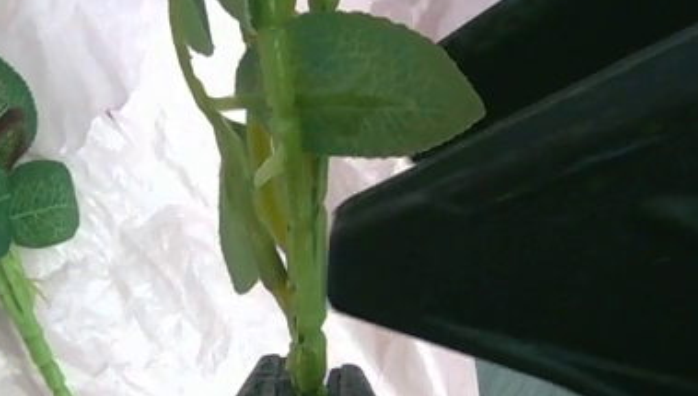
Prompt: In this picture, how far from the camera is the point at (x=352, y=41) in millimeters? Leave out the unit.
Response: 101

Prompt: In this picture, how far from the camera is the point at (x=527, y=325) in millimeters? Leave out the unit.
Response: 86

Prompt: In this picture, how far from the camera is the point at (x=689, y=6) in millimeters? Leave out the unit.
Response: 98

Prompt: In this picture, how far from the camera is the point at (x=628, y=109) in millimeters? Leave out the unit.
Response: 69

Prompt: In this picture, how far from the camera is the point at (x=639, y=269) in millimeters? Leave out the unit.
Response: 77

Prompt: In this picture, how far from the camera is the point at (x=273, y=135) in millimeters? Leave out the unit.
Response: 104

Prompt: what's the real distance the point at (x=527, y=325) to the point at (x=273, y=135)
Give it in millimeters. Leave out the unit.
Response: 40

